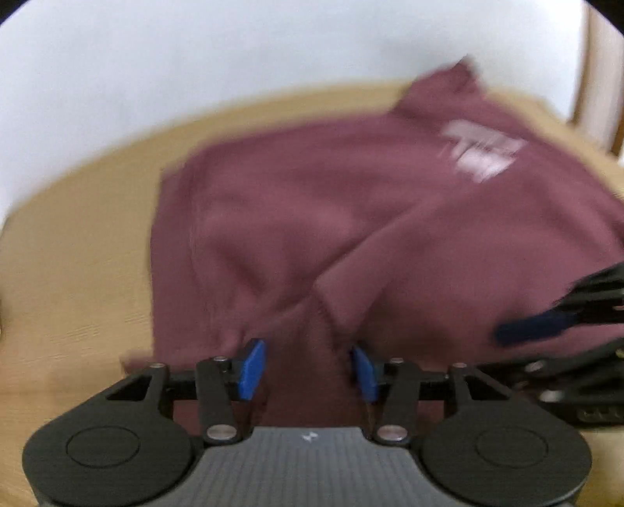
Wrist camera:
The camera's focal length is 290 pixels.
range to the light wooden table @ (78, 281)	11 inches
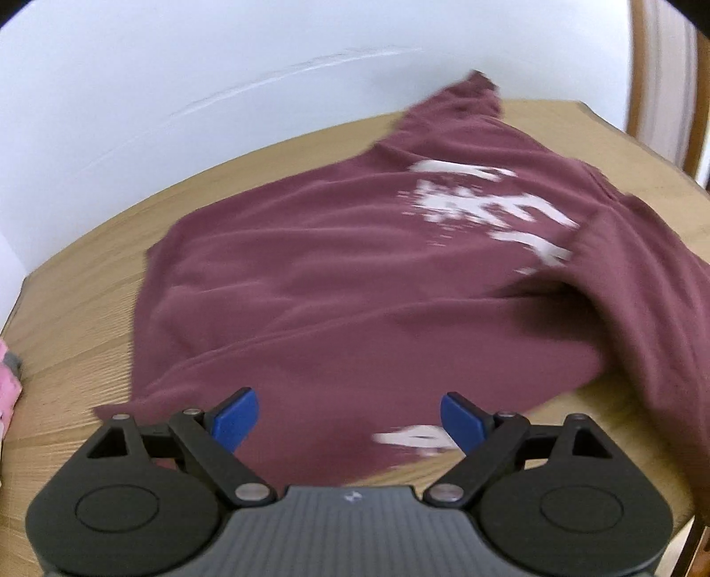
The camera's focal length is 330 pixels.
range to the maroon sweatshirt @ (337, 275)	13 inches
